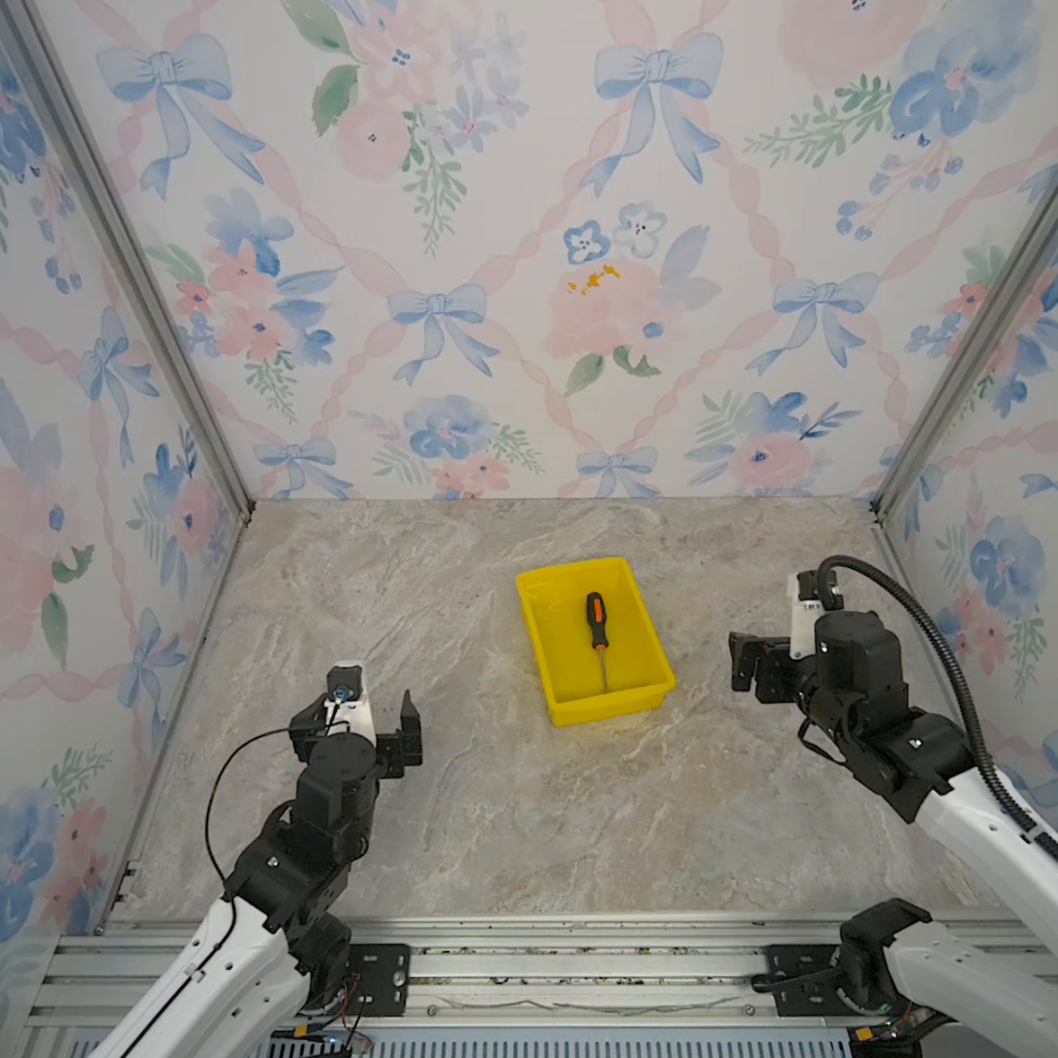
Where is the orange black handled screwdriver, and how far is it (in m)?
(598, 614), 1.038 m
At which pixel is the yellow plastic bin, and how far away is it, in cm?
(579, 680), 99.3 cm
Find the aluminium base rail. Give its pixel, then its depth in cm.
(488, 997), 75.1 cm
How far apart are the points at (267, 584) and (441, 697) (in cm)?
37.2
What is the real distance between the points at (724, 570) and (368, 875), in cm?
72.1
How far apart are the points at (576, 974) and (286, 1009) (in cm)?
32.2
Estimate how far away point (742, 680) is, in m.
0.74
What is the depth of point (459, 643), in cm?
104.1
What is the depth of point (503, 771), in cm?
91.4
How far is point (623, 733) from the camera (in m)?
0.95
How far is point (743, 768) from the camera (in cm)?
91.9
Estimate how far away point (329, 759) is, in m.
0.60
